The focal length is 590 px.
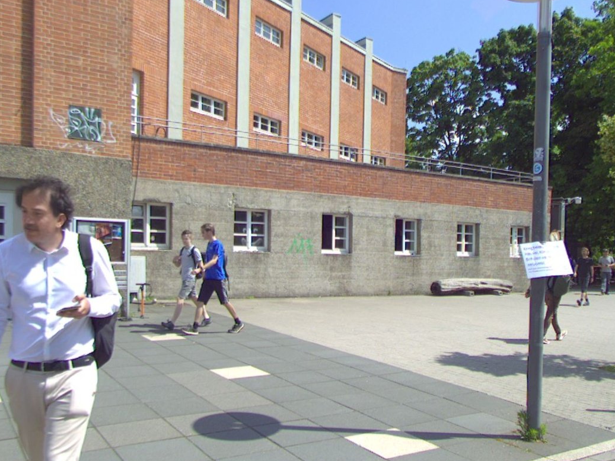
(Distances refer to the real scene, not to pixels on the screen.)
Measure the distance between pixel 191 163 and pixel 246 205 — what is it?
1895mm

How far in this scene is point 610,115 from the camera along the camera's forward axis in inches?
340

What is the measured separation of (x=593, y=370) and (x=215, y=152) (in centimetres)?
1098

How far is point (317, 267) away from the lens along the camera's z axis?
58.2ft

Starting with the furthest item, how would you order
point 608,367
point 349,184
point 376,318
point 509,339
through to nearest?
point 349,184
point 376,318
point 509,339
point 608,367

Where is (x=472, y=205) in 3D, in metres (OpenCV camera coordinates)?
(5.97, -0.85, 21.46)

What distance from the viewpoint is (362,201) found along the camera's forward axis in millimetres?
18725

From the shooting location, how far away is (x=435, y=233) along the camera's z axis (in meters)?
20.5

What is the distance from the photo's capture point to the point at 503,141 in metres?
37.7

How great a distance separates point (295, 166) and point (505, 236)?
9605mm

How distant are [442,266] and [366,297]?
403 cm

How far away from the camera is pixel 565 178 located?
33595 millimetres

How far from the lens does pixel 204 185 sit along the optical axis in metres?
15.8

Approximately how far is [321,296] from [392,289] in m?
2.96

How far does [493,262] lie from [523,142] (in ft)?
54.6

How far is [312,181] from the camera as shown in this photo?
17682mm

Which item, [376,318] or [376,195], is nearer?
[376,318]

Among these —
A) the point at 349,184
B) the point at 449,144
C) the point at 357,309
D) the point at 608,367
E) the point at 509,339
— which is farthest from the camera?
the point at 449,144

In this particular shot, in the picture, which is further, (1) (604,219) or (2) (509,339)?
(1) (604,219)

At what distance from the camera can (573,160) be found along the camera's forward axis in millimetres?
37458

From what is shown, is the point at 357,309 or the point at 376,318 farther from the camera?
the point at 357,309

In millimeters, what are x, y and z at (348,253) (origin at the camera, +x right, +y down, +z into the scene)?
(1288, 701, 18395)

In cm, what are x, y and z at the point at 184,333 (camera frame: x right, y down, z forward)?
(-205, 166, 971)
